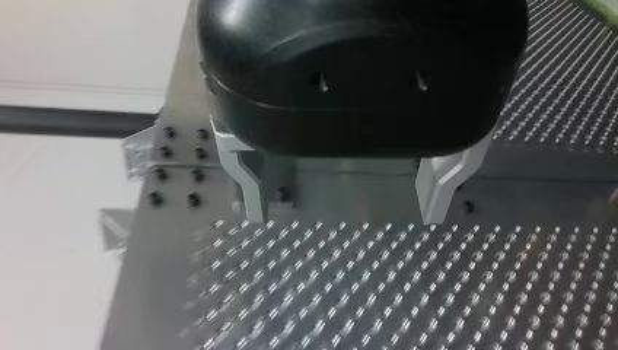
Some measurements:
Question: At what distance from the camera does the spot at <572, 26> appear?
Answer: 828 millimetres.

Question: Which one's further back, the spot at <117, 120> or the spot at <201, 306>?
Answer: The spot at <117, 120>.

Question: Between the spot at <117, 120> and the spot at <45, 292>, how far is it?
Answer: 229 millimetres.

Question: Guess how far the spot at <548, 328> is from the lens.
Answer: 319 millimetres.

Question: Let me know the depth of the spot at <171, 99>.
Answer: 464 millimetres.

Question: Kindly provide the distance between the spot at <171, 99> and the spot at <201, 306>.
Answer: 254 millimetres.

Question: Depth reading at the spot at <45, 292>?
Answer: 298 millimetres.

